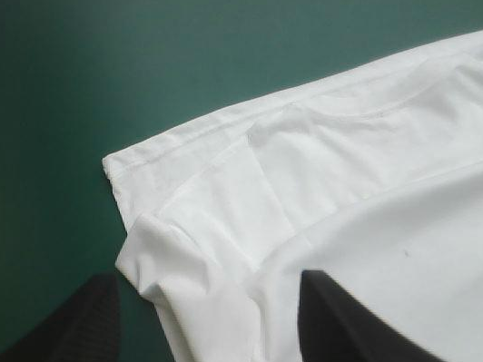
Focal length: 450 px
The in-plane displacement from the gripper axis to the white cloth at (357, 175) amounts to 14 cm to the right and 6 cm down.
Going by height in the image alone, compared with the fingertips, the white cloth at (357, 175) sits higher.
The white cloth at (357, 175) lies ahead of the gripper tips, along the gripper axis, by 28 cm.
